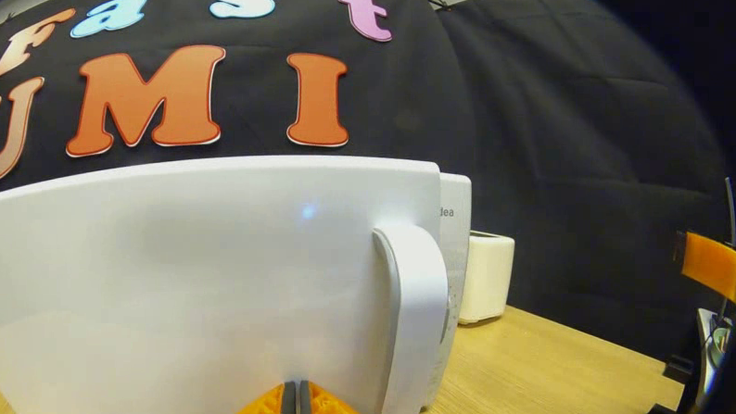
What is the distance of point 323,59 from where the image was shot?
730mm

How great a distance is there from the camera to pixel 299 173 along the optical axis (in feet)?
0.408

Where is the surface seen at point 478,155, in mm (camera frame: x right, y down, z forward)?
(322, -177, 805)

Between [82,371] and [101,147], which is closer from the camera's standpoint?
[82,371]

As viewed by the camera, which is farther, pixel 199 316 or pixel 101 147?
pixel 101 147

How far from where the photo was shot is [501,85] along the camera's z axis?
0.966 meters

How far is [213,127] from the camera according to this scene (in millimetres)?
592

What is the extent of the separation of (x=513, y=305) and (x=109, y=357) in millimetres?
840

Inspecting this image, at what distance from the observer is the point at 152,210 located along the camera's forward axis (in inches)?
4.06

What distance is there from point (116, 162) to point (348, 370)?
26.87 inches

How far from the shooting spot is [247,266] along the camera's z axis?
11.6 centimetres

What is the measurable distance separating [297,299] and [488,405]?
28.9cm

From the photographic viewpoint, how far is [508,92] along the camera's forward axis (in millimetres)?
967

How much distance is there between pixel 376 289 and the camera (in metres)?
0.132

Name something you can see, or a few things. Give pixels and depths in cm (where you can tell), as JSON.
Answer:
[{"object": "vertical handle", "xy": [414, 331]}, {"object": "white toaster", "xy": [487, 275], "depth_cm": 44.9}, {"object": "wooden table", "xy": [563, 386]}, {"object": "microwave oven", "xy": [183, 294], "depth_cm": 10.6}]

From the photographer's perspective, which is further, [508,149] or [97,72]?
[508,149]

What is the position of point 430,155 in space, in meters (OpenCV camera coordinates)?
(0.167, -0.155, 0.757)

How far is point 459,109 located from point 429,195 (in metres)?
0.816
